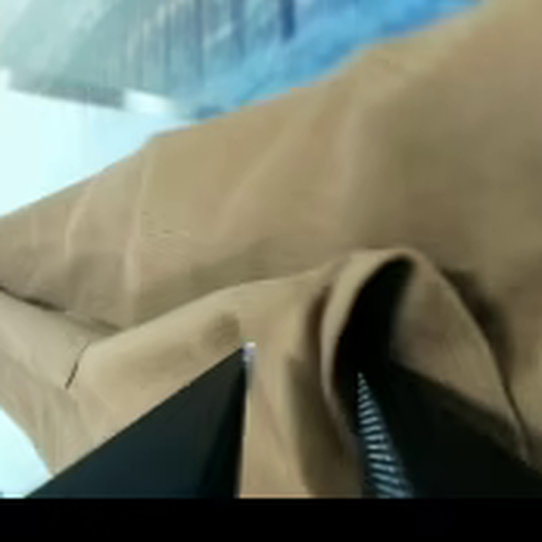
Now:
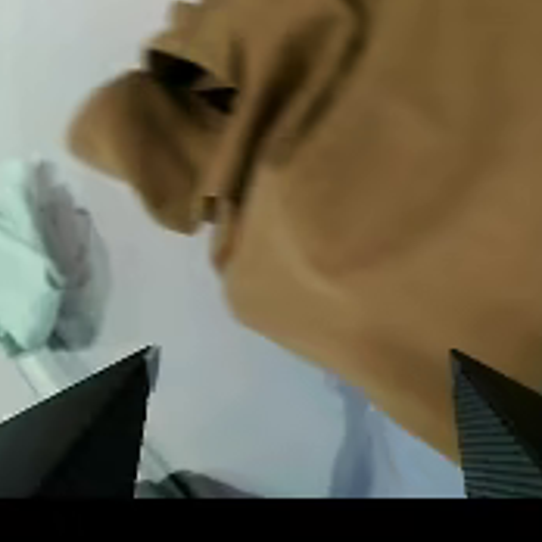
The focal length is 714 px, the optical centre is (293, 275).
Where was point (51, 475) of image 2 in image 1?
on the gripper
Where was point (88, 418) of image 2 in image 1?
on the gripper
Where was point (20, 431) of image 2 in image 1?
on the gripper
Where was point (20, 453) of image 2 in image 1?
on the gripper
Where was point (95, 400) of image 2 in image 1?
on the gripper
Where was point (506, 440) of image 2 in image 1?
on the gripper
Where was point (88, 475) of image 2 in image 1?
on the gripper
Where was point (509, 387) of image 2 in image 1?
on the gripper
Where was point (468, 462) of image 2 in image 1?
on the gripper
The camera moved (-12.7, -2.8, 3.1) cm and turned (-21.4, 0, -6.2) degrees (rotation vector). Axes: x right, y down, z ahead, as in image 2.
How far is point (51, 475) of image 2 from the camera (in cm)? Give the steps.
In image 1: it moves with the camera, so can't triangulate
Depth ≈ 13.5 cm
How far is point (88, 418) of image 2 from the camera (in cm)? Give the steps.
In image 1: it moves with the camera, so can't triangulate
Depth ≈ 15.1 cm
